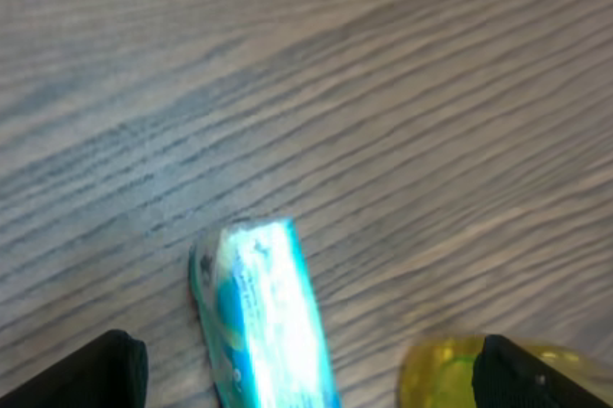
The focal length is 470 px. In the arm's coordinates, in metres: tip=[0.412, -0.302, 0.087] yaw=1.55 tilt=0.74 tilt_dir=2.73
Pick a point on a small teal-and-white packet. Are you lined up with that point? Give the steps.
Small teal-and-white packet: pixel (266, 342)
Where the gripper would land if it went straight down: (251, 339)
Offset right in the picture ≈ 0.005 m
Offset up in the picture ≈ -0.001 m
Picture right, in the arm's axes = (cos(yaw), sin(yaw)) = (cos(1.55), sin(1.55)) = (0.021, 1.000)
Picture up, in the arm's axes = (-sin(yaw), cos(yaw)) = (-1.000, 0.021)
Move = offset right * picture right + offset up * picture up = 0.005 * (0.021, 1.000) + (-0.001) * (-1.000, 0.021) = (0.001, 0.005) m
Target = tip + move = (0.412, -0.302) + (0.001, 0.005) = (0.413, -0.297) m
Length of the move = sqrt(0.001^2 + 0.005^2) = 0.005 m
Lined up (within 0.02 m)? 0.005 < 0.02, so yes
